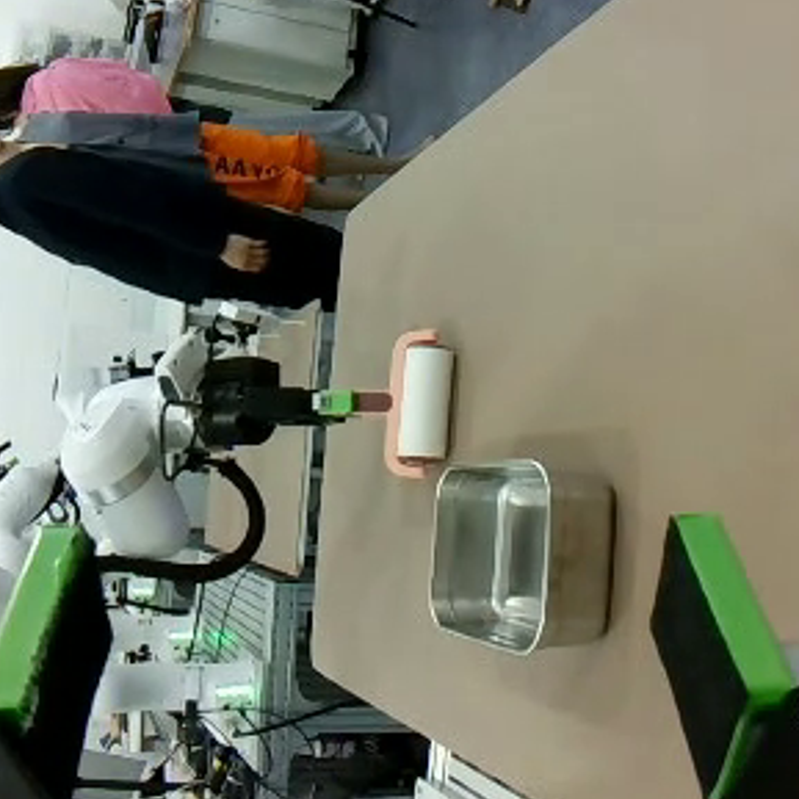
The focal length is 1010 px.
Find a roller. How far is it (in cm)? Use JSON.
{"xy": [421, 418], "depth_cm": 90.4}
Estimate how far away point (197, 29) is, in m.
3.957
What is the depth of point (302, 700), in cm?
206.1
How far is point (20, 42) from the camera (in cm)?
456.0
